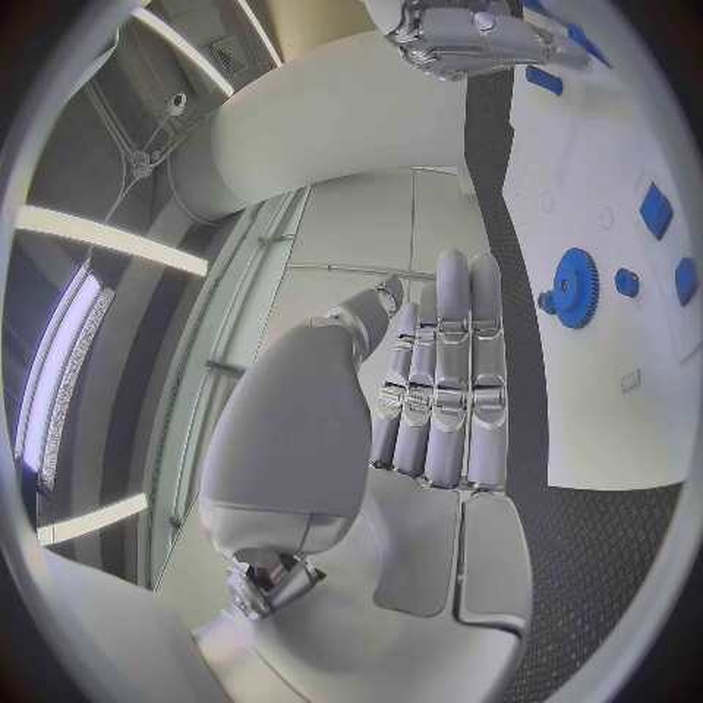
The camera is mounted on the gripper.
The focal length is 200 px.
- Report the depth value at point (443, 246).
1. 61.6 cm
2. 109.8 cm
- 2.
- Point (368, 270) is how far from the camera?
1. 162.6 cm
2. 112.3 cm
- 2.
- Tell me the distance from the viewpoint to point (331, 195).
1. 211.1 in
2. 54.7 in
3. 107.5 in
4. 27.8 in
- 2.
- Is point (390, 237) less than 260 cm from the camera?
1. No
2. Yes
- 2.
